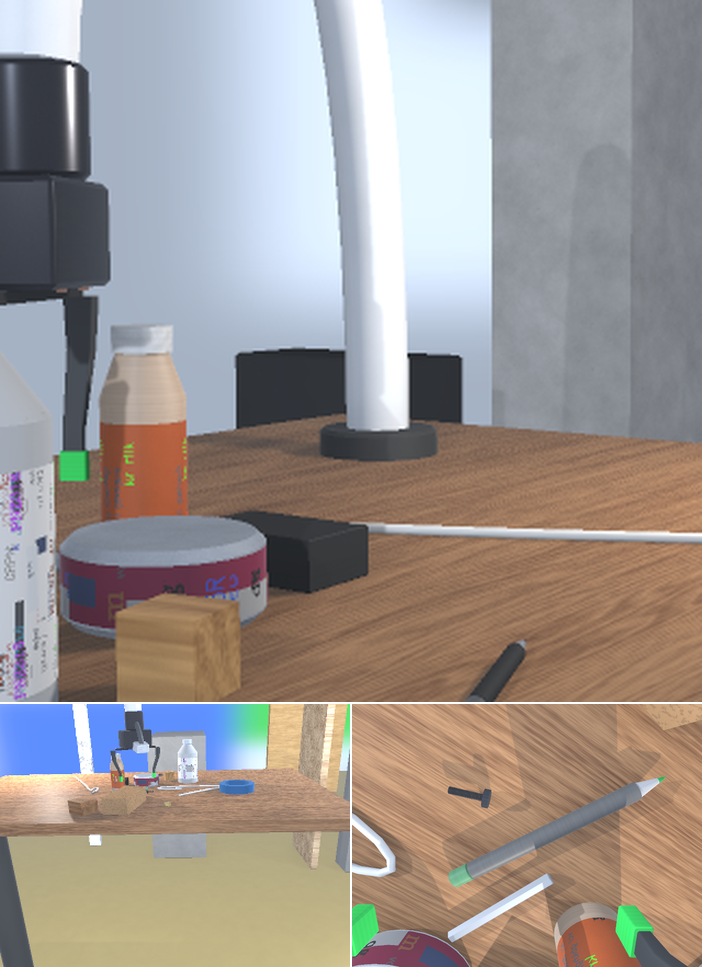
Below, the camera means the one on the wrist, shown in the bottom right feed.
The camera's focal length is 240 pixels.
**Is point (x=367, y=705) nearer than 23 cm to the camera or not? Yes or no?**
yes

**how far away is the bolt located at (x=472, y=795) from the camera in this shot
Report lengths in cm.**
Depth: 11.8 cm.

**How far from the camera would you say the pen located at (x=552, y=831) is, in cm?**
12.0 cm, roughly.

